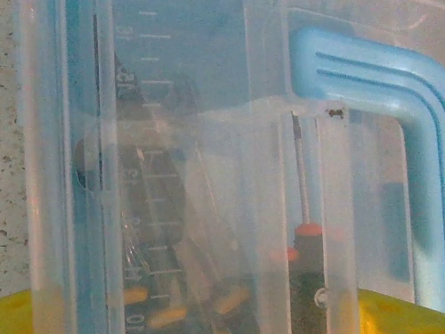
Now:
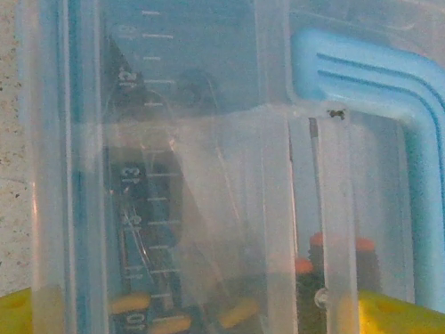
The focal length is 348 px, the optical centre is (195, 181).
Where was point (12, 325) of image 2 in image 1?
on the gripper
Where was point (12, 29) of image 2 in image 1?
out of view
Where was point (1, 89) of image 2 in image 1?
out of view
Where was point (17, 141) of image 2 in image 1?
out of view
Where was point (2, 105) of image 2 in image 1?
out of view
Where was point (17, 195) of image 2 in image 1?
out of view
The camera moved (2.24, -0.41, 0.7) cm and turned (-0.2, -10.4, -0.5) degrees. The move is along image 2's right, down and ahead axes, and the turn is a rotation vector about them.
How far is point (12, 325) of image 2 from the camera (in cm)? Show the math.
Same point in image 1: it moves with the camera, so can't triangulate
Depth by eye ≈ 7.0 cm
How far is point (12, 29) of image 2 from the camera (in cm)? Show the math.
Same point in image 1: out of view, so can't triangulate
Depth by eye ≈ 18.2 cm
